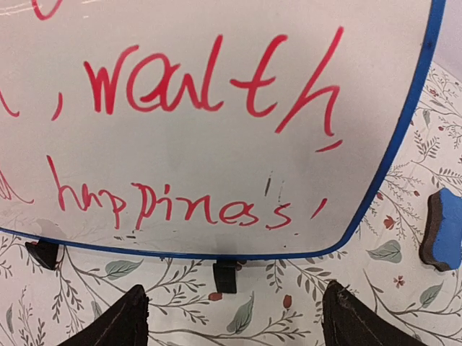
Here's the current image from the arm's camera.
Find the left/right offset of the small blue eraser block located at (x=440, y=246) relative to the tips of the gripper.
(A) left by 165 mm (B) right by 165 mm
B
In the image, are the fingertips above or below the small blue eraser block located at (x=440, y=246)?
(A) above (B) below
B
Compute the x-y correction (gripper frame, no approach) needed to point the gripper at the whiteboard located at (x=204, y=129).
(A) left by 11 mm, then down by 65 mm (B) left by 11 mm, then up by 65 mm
B
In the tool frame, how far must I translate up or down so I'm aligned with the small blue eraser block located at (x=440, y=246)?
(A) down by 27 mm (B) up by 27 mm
A
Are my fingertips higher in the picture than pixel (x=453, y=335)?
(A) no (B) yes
B
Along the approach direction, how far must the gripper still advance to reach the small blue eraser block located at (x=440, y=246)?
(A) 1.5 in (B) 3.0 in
A
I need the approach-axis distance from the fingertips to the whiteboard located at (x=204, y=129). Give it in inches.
0.7 in
